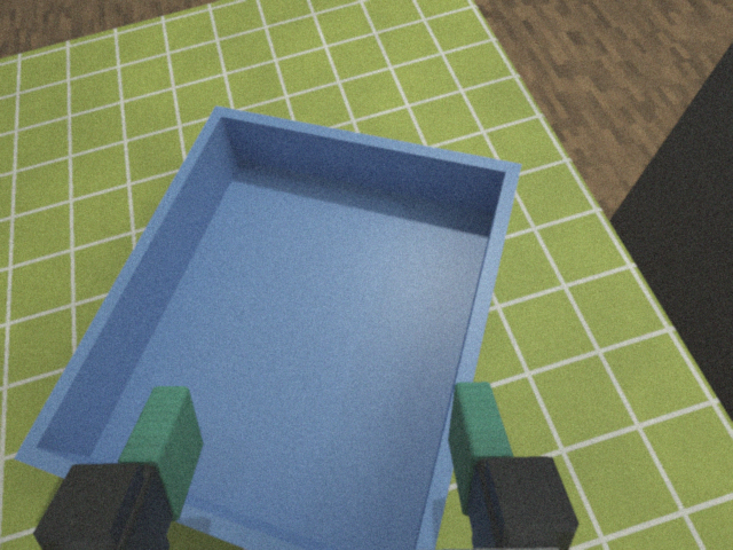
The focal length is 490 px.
How far is the surface at [402, 60] beyond the surface at [176, 221] as seen from the camera? I need it in mm. Reply in plain English.
Around 71 millimetres deeper.
How far is the surface at [726, 93] beyond the tray seen at [298, 331] as seen from the camera? I need it in mm. Reply in plain English.
Around 347 millimetres deeper.
How far is the surface at [438, 54] beyond the surface at [365, 533] as seen from the camera? I need it in mm. Reply in plain English.
Around 110 millimetres deeper.
What depth would a depth sensor at the camera report for the surface at [221, 297]? I need it in mm. Reply in plain English.
Somewhere near 232 millimetres.
Please tell me the depth of the surface at [337, 370] as seen from the camera. I need it in mm. Reply in plain English.
The camera is 212 millimetres from the surface at [337, 370].
What is the Euclidean distance between the tray seen at [298, 331] and the surface at [365, 533]? I need it in mm. Reply in plain English.
The distance is about 86 millimetres.
